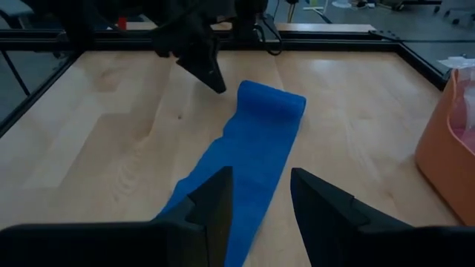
Report the distance the orange bin at (444,156) lies ahead of the fingertips along the gripper's heading. (Unit: inches)
That'd be 5.6 in.

To grab the orange bin at (444,156), do I steer left or right?
Looks like right.

